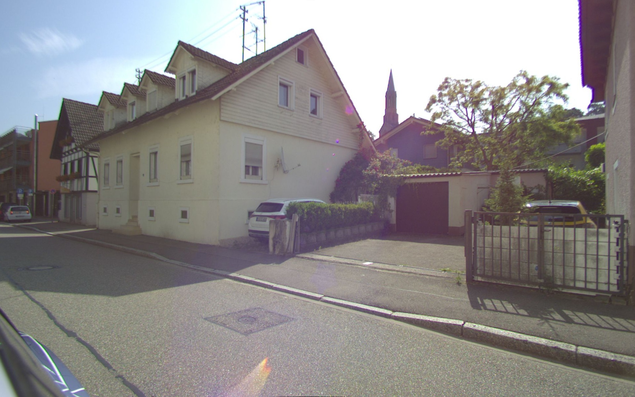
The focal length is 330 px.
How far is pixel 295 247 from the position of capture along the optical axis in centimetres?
947

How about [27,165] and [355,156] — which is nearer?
[355,156]

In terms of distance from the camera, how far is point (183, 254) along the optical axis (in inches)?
408

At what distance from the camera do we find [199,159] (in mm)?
12463

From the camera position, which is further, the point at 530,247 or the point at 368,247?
the point at 368,247

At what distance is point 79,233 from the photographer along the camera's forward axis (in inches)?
743

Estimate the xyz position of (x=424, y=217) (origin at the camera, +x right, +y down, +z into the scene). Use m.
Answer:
(4.73, 0.81, 13.96)

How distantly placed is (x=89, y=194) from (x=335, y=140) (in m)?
18.3

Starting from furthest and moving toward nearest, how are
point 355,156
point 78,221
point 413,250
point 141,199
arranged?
point 78,221 > point 355,156 > point 141,199 > point 413,250

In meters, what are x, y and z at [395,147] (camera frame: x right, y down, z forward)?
(7.75, -4.53, 30.81)

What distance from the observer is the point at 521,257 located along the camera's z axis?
19.0ft

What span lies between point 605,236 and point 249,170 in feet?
34.8

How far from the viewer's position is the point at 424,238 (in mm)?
12367

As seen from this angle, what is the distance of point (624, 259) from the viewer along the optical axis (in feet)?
16.2

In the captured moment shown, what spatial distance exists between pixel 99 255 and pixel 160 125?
6.34 meters

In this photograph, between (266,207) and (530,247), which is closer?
(530,247)

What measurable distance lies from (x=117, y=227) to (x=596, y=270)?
19.7m

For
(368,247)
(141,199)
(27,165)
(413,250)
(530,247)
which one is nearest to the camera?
(530,247)

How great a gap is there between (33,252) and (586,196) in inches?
956

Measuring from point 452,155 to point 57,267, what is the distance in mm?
25549

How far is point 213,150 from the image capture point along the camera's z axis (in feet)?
38.9

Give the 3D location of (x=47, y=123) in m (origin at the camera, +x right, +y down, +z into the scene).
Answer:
(-29.77, -8.02, 37.08)

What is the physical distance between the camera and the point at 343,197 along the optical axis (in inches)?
674
